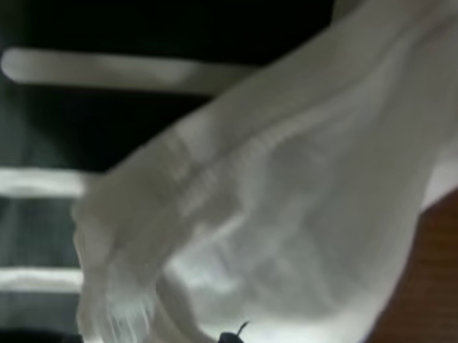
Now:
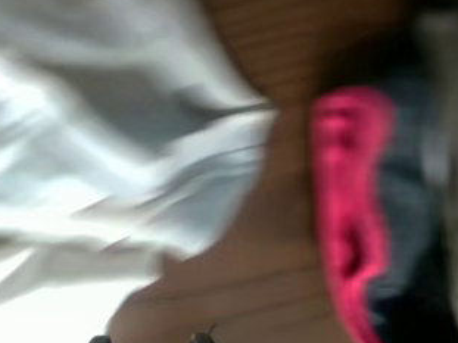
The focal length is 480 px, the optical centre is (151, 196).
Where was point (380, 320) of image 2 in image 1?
out of view
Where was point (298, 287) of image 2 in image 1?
out of view
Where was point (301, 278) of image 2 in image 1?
out of view
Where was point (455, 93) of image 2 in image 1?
out of view
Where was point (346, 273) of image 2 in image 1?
out of view
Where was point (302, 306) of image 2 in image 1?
out of view
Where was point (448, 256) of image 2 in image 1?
out of view
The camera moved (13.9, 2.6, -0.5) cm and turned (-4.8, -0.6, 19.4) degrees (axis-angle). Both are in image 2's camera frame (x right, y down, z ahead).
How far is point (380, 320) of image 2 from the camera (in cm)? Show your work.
Match in image 1: out of view, so can't triangulate
Depth by eye: about 23.0 cm
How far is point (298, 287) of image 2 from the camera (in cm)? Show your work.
Match in image 1: out of view, so can't triangulate
Depth by eye: about 23.8 cm
